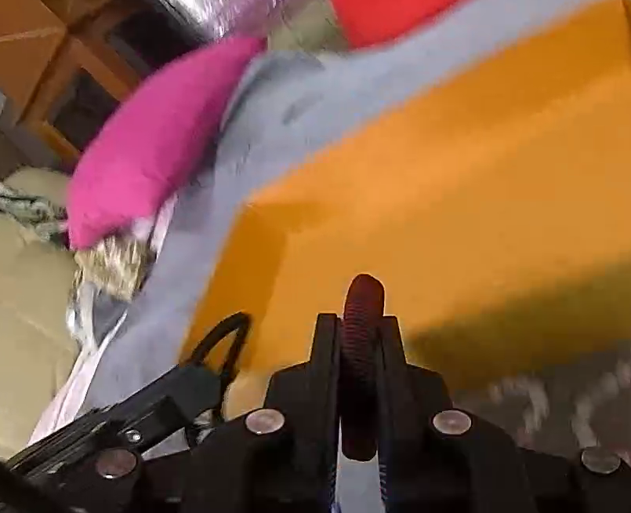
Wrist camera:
Question: What is the depth value of the open orange box located at (498,191) in centimeters? Just the number.
Answer: 29.7

Question: Distance from the surface at (170,512) to the cream sofa located at (5,300) in centimeters? Just the number.
Answer: 105.4

Question: i need the depth for the surface at (125,70)
Report lengths in centimeters. Just the number.
Answer: 99.4

Question: Estimate how far from the lens the surface at (302,432) is. Report lengths in centimeters. Just the number.
Answer: 7.8

Question: Find the real distance, not the image one, between the surface at (9,340) and the open orange box located at (498,191). Report lengths in centimeters. Just the number.
Answer: 96.0

Question: In this picture, how far from the camera is the surface at (9,340) in centimeters? Just the number.
Answer: 84.5

Question: Which is the more distant of the surface at (265,329) and the cream sofa located at (5,300)?
Answer: cream sofa located at (5,300)

Question: From this vantage point, how far off is the surface at (23,152) in centimeters? Just the number.
Answer: 384.9

